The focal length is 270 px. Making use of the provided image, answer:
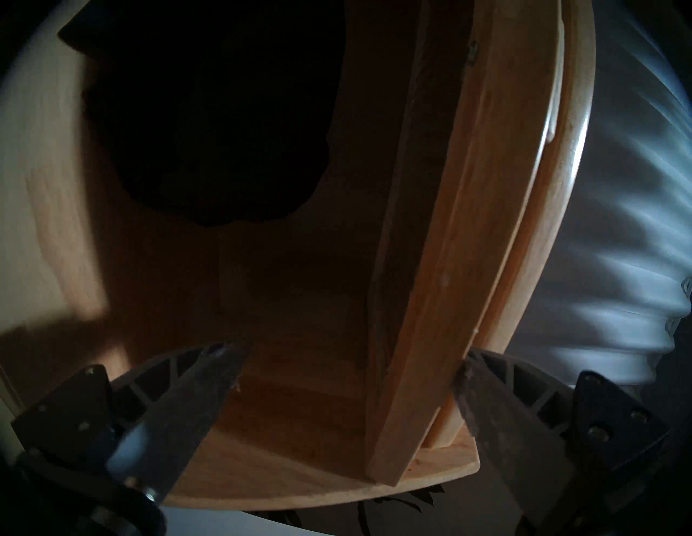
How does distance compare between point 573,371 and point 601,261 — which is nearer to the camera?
point 601,261

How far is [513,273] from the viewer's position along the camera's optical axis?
9.8 centimetres

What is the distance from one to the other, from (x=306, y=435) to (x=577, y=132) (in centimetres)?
19.3

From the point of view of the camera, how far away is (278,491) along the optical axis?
0.115m

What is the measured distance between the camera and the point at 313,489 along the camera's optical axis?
0.118 meters

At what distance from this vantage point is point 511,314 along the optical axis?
0.344 ft

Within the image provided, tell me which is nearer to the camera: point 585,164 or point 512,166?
point 512,166

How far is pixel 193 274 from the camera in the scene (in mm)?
200

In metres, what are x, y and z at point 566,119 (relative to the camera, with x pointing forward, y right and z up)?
(0.076, 0.079, 0.051)

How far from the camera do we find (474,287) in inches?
2.92

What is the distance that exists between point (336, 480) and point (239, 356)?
9.1 cm

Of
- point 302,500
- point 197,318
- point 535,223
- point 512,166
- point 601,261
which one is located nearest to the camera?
point 512,166

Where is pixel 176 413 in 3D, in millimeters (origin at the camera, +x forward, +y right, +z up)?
(63, -44, -40)

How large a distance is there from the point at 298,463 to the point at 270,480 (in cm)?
1.7

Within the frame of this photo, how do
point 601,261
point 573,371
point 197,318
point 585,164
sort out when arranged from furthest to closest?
point 573,371 → point 601,261 → point 585,164 → point 197,318

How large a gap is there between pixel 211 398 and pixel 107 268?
10.0cm

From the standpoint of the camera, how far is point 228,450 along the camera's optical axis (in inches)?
5.08

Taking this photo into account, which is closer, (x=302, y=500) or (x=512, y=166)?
(x=512, y=166)

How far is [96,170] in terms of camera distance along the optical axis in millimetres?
103

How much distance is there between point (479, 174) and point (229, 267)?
0.779 ft

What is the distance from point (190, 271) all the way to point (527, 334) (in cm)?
130.0

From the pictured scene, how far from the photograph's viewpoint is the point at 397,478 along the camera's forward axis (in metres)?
0.117

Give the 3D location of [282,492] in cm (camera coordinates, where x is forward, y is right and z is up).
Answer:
(11.4, -3.0, -11.3)
